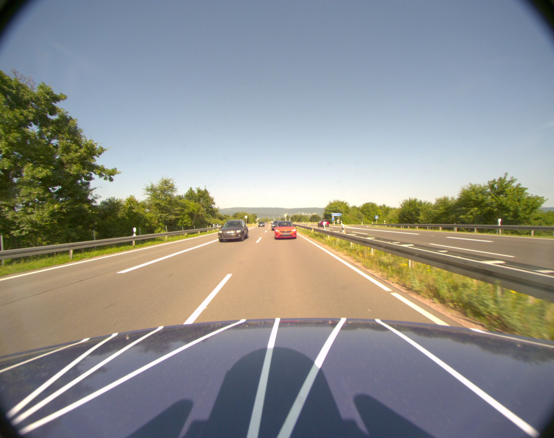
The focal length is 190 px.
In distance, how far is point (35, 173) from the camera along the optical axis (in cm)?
854

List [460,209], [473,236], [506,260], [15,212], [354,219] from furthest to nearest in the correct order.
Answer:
1. [354,219]
2. [460,209]
3. [473,236]
4. [15,212]
5. [506,260]

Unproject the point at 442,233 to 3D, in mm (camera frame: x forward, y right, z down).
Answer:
(17533, 14789, 1101)

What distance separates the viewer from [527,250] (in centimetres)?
907

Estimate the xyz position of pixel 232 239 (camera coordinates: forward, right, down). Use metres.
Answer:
(13.99, -3.28, 1.32)

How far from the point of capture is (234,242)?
14977 millimetres

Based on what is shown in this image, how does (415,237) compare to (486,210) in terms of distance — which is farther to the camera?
(486,210)

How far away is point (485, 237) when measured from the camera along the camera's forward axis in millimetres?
13529

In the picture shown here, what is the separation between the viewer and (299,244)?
1229cm

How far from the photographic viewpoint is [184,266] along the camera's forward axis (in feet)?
24.2

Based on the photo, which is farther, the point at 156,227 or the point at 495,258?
the point at 156,227

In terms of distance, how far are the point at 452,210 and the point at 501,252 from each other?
19.7 meters

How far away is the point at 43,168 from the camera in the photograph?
9363 mm

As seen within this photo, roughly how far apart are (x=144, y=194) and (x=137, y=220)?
17.6 ft

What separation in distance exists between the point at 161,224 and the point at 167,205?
8.14 ft

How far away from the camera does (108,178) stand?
11.8 metres

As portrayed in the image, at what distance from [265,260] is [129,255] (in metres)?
8.52

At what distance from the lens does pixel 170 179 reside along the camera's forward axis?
22.9m

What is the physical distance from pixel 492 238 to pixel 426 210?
2188 cm

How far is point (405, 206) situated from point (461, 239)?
2843 cm

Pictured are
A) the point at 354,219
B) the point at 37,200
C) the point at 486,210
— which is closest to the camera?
the point at 37,200

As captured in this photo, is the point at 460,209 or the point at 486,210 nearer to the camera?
the point at 486,210

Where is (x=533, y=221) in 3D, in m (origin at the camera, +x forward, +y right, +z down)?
(18.18, 23.88, 0.07)
